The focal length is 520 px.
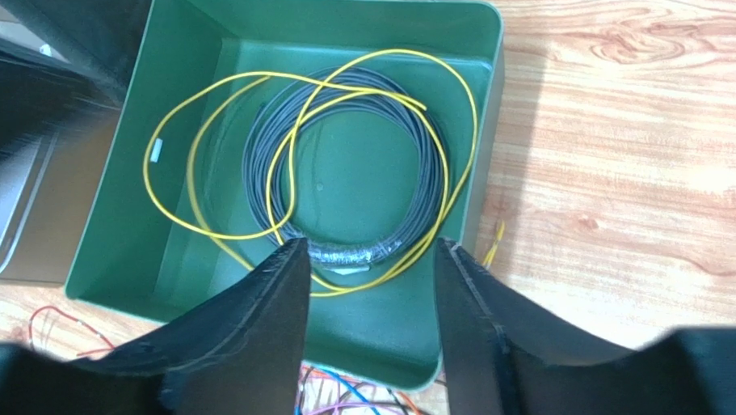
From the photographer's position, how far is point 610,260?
0.263 metres

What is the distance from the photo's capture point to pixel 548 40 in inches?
11.59

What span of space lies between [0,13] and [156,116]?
0.211 meters

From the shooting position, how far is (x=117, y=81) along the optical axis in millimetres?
315

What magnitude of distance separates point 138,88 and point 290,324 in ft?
0.768

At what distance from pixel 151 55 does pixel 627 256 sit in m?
0.280

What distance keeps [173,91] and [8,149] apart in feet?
0.619

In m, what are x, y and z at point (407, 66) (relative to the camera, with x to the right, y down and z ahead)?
(0.024, -0.085, 0.312)

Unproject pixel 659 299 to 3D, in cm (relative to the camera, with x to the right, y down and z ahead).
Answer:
(14.2, 4.5, 25.3)

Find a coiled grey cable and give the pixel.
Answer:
[346, 167]

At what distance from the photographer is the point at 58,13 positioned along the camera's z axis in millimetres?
281

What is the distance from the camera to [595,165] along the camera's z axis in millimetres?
274

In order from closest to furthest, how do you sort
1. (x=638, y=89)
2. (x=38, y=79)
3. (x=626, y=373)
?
(x=626, y=373), (x=38, y=79), (x=638, y=89)

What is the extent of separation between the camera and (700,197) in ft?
0.842

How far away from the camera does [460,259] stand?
0.124 metres

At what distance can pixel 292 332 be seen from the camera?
11.0 cm

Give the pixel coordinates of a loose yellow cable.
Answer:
(213, 137)

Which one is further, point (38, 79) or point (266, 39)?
point (266, 39)

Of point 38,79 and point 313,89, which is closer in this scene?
point 38,79
